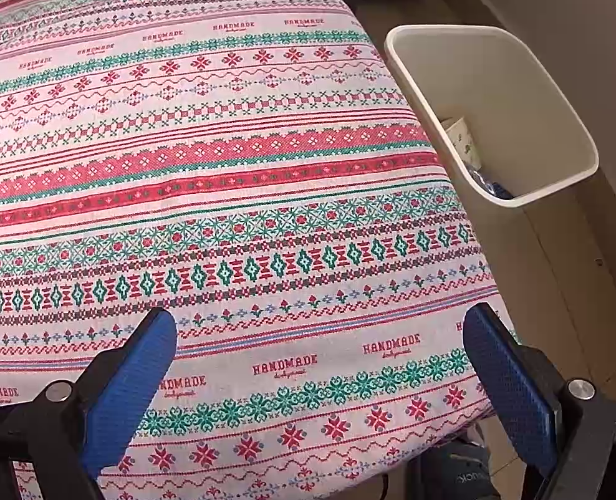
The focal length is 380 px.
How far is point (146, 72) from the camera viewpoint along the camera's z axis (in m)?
0.30

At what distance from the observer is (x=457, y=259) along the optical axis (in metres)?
0.28

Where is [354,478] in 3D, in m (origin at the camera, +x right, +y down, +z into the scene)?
(0.029, 0.153, 0.222)

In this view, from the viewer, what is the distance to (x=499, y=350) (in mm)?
89

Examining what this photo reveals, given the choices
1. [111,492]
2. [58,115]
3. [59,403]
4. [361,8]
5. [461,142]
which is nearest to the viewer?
[59,403]

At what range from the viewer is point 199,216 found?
263 mm

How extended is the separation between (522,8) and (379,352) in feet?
2.62

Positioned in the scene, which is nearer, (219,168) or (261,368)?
(261,368)

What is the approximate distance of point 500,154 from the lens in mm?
498

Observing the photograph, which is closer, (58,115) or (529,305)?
(58,115)

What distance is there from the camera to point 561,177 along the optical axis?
0.40 metres

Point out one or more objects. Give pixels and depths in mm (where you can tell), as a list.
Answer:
- bin (540, 95): 396 mm
- cup (460, 135)
- patterned tablecloth (153, 169): 268 mm

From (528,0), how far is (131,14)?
76.1 cm

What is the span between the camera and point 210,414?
0.728ft

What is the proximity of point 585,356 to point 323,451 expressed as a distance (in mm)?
596

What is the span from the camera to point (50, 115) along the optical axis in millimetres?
271

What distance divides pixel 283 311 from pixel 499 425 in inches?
18.00

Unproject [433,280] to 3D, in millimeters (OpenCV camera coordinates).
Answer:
(91, 24, 269)
